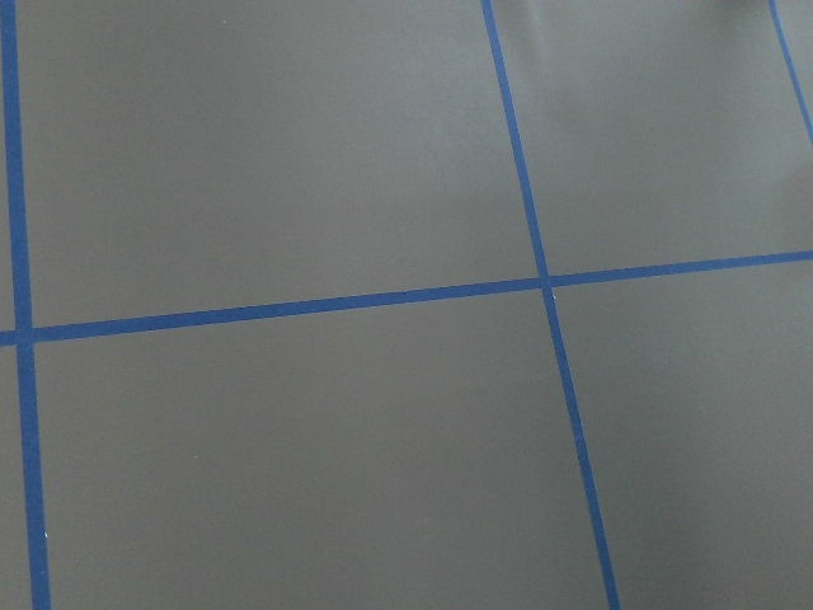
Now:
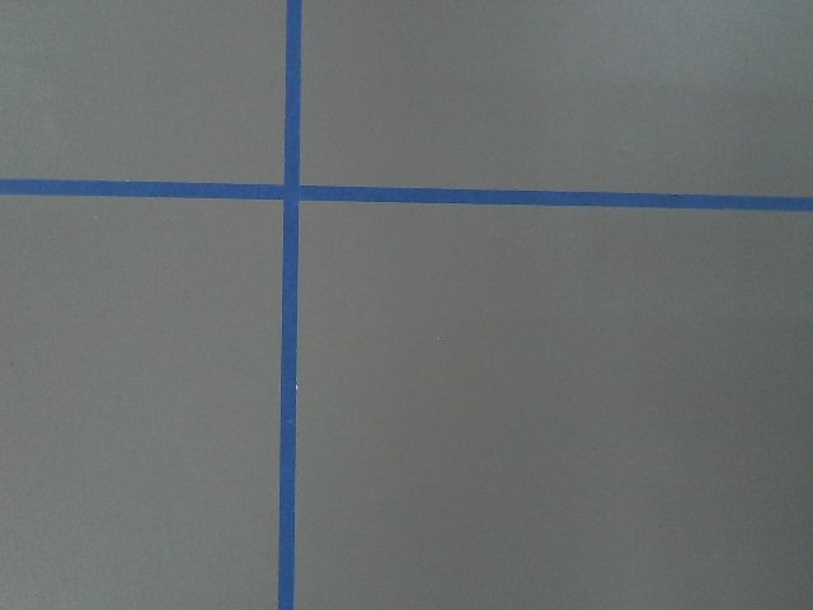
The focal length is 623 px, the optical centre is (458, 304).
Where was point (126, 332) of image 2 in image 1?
out of view
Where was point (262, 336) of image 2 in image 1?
[1, 488]
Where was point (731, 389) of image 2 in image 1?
[478, 452]
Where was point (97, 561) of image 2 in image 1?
out of view
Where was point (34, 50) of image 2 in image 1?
out of view
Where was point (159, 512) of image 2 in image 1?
out of view
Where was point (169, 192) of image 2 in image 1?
out of view
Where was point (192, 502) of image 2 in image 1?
out of view
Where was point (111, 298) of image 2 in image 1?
out of view
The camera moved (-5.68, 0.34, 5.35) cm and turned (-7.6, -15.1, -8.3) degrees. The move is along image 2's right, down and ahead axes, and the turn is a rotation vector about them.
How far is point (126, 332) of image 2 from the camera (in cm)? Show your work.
Same point in image 1: out of view, so can't triangulate
Estimated depth ≈ 39.5 cm
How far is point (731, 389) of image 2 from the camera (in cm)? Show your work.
Same point in image 1: (478, 452)
Lens distortion: small
Without the rotation = (478, 452) rotated by (7.6, 15.1, 8.3) degrees = (628, 384)
Shift in x = 628 - 731 = -103 px
Pixels from centre = 628 - 458 = 170 px
Depth = (focal length * move right - pixels from centre * move ahead) / shift = (623 * (-5.68) - 170 * 5.35) / (-103) = (-3538.64 - 909.5) / (-103) = -4448.14 / (-103) = 43.2 cm
